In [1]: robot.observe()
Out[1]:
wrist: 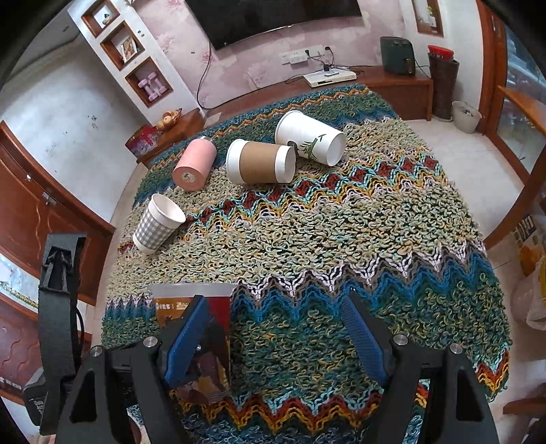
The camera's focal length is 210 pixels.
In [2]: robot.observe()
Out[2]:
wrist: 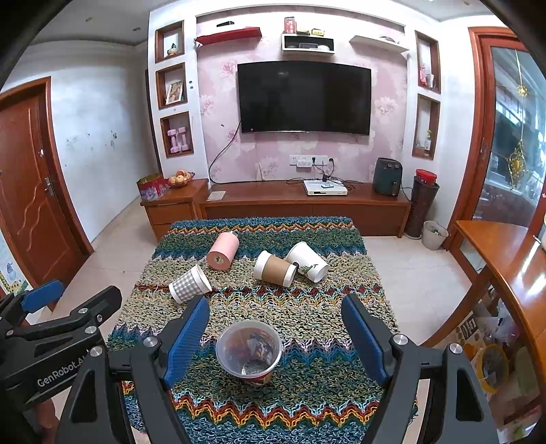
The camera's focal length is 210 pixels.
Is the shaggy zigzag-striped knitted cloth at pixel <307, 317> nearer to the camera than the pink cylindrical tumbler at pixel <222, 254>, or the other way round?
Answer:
the shaggy zigzag-striped knitted cloth
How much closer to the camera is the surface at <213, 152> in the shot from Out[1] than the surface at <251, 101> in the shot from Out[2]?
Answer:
101.8 cm
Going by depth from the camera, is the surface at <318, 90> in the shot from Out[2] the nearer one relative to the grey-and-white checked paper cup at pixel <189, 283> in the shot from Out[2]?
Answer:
no
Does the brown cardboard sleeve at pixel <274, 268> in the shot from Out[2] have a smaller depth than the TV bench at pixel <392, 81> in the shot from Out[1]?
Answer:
yes
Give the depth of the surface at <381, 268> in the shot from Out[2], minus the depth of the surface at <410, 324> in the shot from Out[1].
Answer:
125.6 cm
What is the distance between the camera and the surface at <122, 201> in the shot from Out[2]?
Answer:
roughly 221.1 cm
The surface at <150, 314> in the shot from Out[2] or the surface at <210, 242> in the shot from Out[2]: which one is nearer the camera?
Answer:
the surface at <150, 314> in the shot from Out[2]
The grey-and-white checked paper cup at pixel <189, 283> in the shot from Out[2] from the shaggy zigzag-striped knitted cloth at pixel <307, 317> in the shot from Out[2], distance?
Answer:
roughly 26.0 cm
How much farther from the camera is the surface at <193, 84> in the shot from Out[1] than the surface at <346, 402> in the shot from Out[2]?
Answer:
94.7 cm
